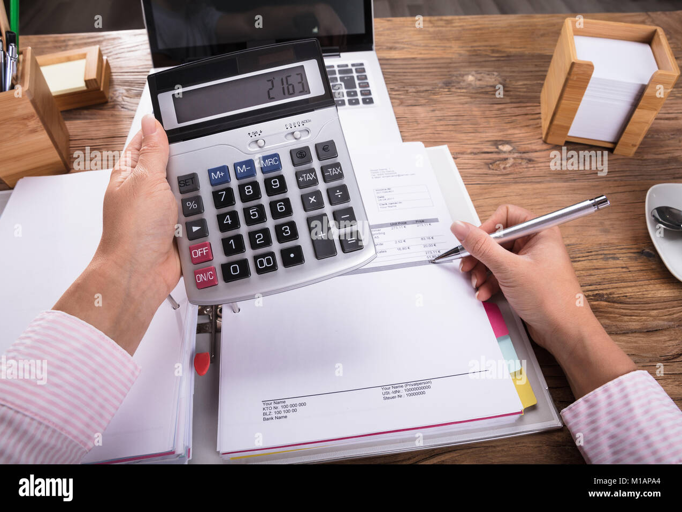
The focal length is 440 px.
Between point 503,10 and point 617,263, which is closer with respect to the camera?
point 617,263

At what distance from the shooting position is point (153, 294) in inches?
18.4

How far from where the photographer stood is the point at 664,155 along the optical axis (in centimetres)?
67

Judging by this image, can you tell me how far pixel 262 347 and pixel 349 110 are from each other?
409 millimetres

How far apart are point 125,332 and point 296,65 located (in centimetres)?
35

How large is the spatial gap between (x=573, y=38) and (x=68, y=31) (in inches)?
71.2

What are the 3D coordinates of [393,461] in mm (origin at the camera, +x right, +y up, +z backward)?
(53, -205, -443)

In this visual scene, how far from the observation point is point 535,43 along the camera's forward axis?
81 centimetres

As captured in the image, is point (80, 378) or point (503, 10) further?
point (503, 10)

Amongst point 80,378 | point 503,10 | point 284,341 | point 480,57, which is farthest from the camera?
point 503,10

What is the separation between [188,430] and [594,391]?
0.40 m

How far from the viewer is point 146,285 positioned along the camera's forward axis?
18.2 inches

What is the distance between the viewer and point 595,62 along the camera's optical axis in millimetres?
612

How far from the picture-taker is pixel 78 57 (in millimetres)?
723

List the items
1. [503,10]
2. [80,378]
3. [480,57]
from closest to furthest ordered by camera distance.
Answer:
1. [80,378]
2. [480,57]
3. [503,10]

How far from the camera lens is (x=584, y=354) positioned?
46cm

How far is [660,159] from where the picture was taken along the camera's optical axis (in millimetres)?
664

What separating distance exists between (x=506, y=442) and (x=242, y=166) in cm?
40

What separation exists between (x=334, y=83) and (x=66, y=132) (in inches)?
16.3

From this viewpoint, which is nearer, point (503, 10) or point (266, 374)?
point (266, 374)

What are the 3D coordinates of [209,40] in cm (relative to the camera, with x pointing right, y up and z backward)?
(-21, 34, -70)

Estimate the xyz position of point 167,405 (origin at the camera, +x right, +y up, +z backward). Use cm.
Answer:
(-17, -14, -43)

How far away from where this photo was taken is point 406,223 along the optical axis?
0.57 meters
